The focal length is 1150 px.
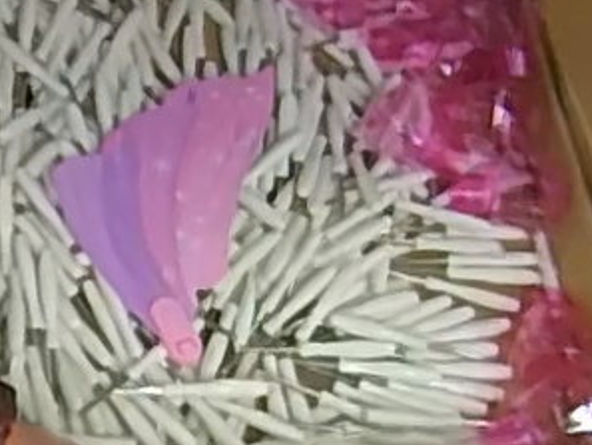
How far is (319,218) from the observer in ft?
2.12

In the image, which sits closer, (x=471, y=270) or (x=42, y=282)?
(x=42, y=282)

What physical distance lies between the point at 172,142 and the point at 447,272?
170 millimetres

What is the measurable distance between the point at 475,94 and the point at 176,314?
0.819 feet

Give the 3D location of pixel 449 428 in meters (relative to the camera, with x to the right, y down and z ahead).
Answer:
(0.077, 0.104, 0.602)

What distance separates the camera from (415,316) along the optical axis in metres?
0.64

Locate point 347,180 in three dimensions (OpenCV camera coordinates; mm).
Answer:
(29, -24, 670)

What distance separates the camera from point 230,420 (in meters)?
0.57

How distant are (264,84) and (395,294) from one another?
14.4 cm

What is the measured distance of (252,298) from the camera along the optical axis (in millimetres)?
615

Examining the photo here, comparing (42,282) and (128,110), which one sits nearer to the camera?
(42,282)

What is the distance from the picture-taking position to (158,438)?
1.803 ft

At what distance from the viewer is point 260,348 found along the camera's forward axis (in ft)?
2.00

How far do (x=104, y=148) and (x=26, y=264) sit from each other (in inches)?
3.21

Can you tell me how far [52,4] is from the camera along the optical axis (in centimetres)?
68.2

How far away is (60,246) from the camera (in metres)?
0.59

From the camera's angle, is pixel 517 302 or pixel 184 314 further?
pixel 517 302

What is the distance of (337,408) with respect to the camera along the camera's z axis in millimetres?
600

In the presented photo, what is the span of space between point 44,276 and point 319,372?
0.15 meters

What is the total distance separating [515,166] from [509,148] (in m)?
0.01

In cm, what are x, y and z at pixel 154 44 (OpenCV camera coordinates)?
(-8.5, -10.7, 69.0)
